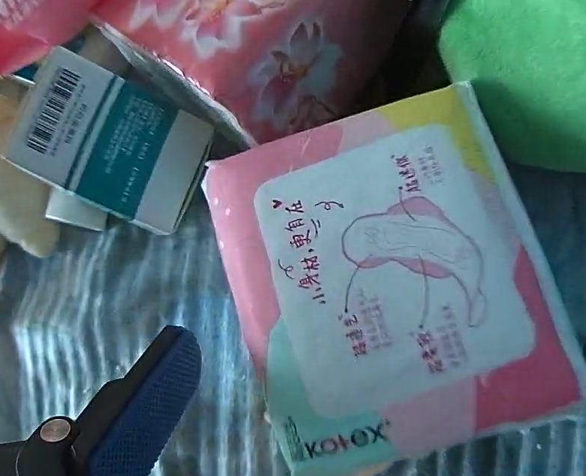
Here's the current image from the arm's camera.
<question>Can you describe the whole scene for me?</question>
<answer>Several packaged items are gathered on a ribbed, bluish-grey cloth, including a pastel packet with a line drawing and Chinese writing, and a small white-and-teal box with a barcode. A pink package printed with flowers sits at the top, and a fuzzy green object fills the upper right corner. A dark blue and black gripper finger reaches in from the lower left.</answer>
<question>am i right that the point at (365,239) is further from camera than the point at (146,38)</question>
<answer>nope</answer>
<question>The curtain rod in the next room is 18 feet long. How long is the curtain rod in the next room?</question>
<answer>18 feet</answer>
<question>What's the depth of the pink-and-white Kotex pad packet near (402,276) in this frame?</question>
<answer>Close to 9.1 centimeters.</answer>
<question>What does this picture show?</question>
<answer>A pink Kotex packet lies on a ribbed bluish-grey fabric surface, with a small teal-and-white box, a flowery pink package and something soft and green around it.</answer>
